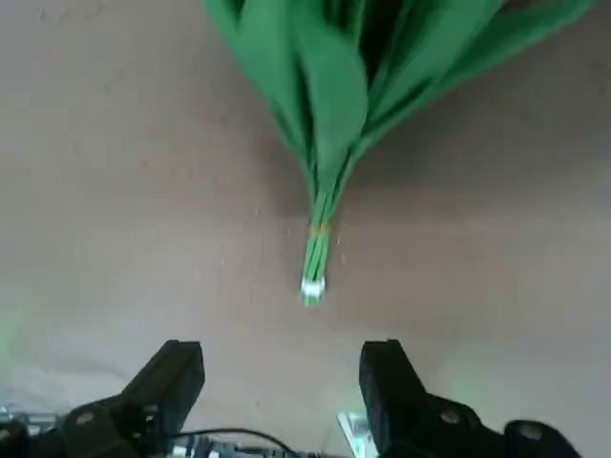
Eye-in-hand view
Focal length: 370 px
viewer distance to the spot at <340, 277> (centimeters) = 31.3
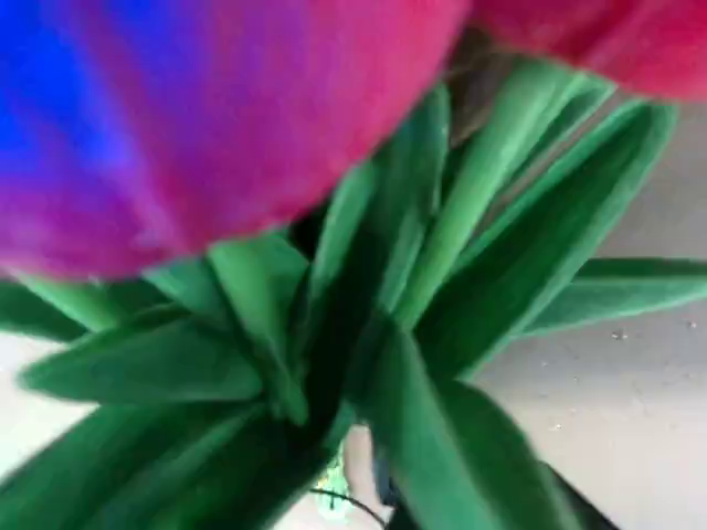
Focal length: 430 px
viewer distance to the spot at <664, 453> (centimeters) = 18.2
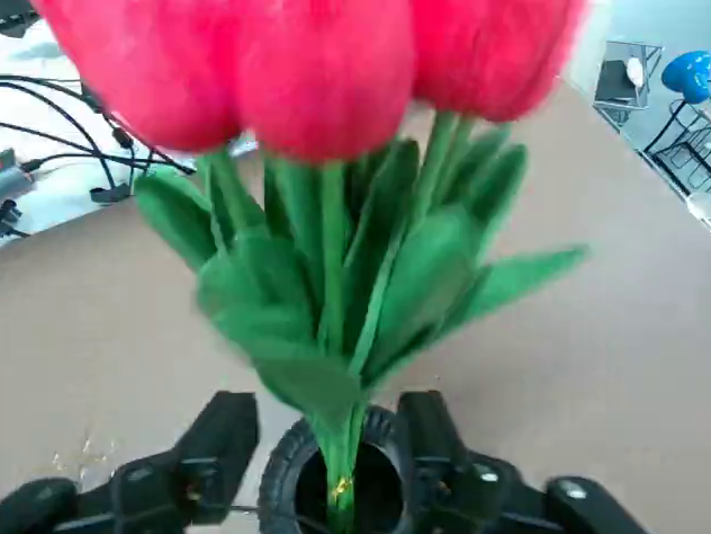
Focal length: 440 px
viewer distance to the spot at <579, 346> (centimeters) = 44.3
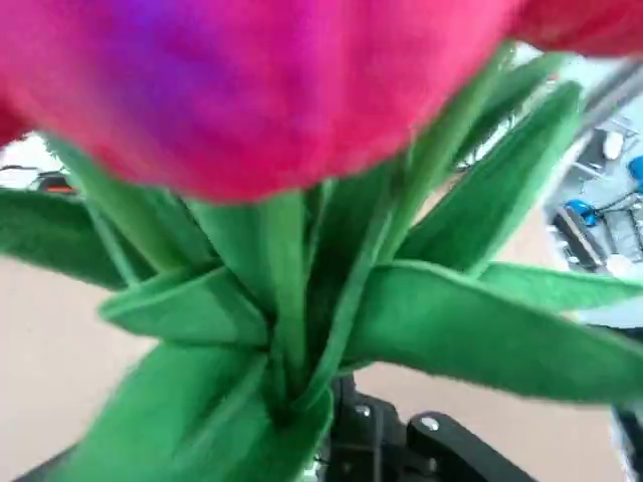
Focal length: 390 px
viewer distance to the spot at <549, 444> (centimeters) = 64.7
